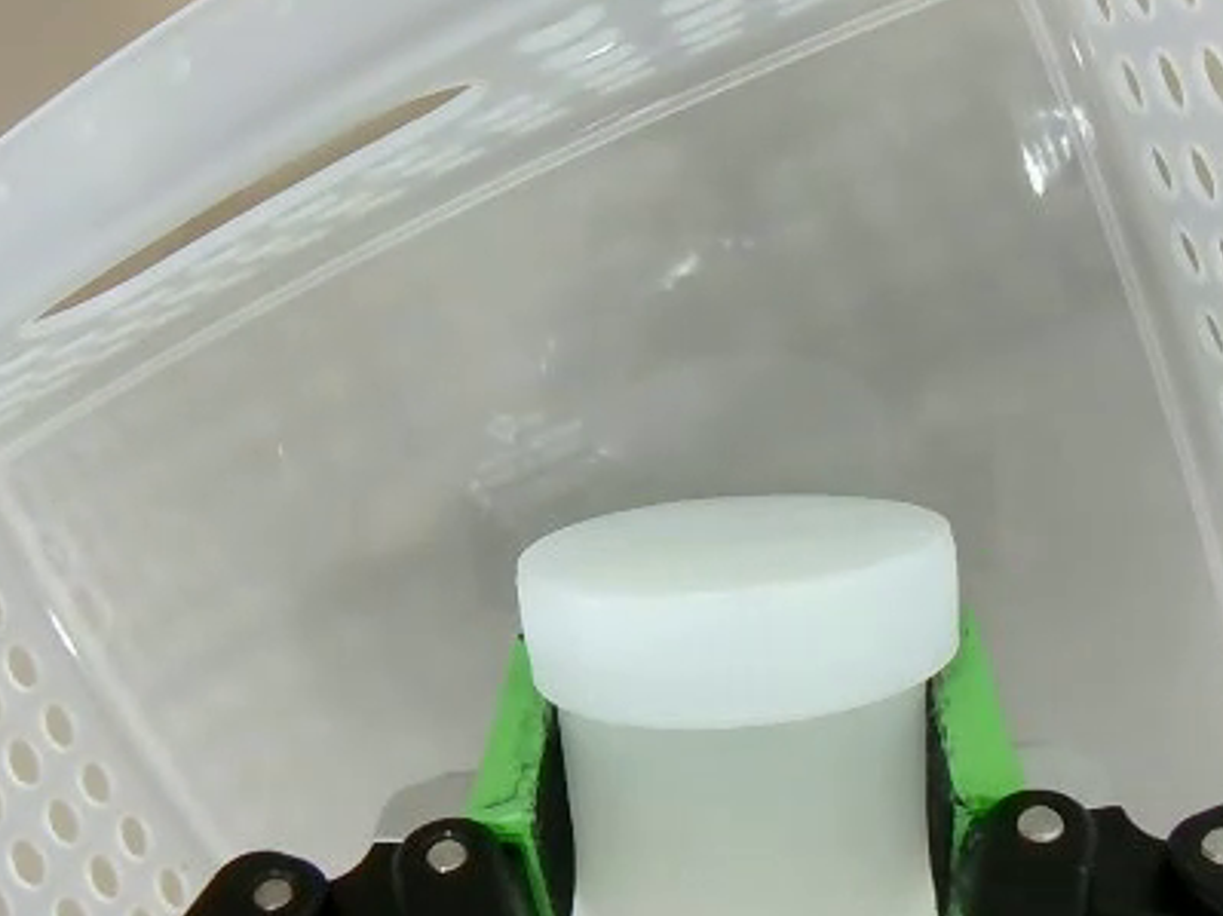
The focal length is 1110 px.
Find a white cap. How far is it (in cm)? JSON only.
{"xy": [746, 611], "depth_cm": 11.6}
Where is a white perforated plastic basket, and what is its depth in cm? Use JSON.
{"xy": [979, 130], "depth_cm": 14.9}
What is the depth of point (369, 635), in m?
0.17
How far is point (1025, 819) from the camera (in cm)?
9.9
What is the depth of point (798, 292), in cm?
15.6
